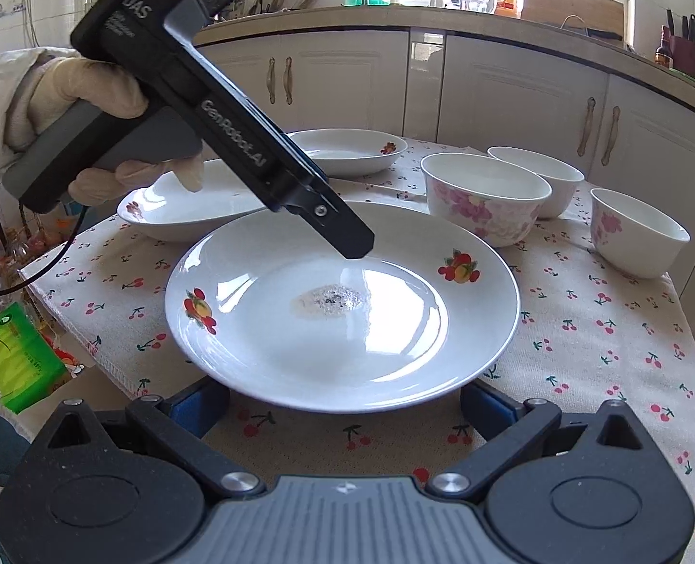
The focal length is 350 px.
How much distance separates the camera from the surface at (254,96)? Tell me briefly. From the viewpoint of this photo, the surface at (254,96) is 96.8 cm away.
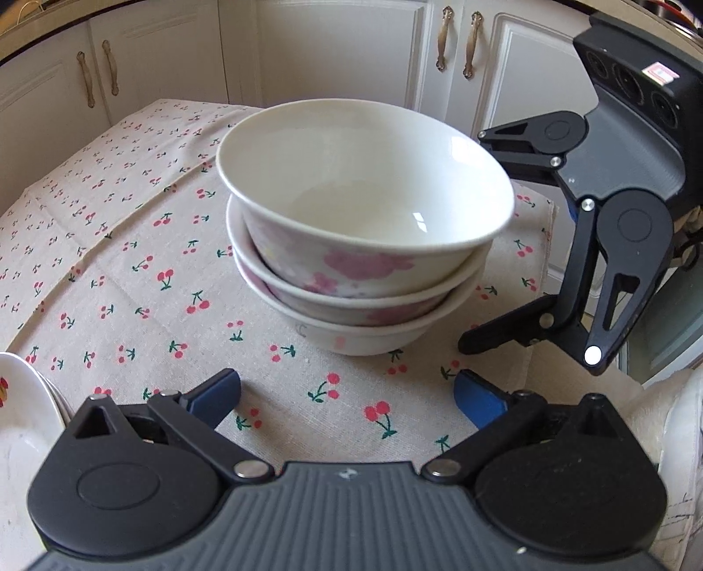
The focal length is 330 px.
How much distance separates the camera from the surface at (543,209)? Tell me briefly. From the viewpoint of this photo, the surface at (543,209) is 24.6 cm away.
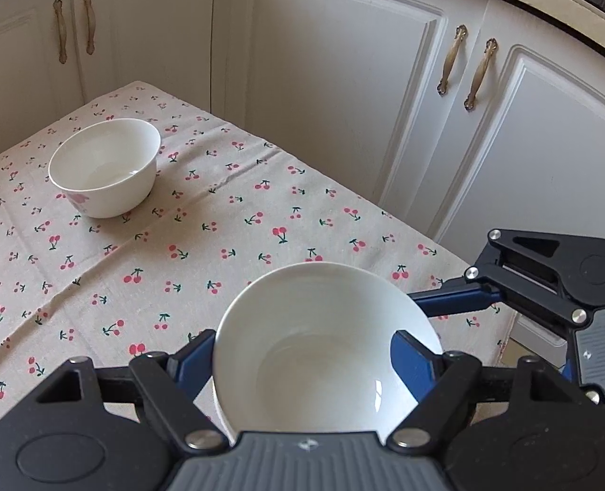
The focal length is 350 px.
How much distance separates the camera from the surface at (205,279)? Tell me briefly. From the viewpoint of this photo, the surface at (205,279) is 26.5 cm away.
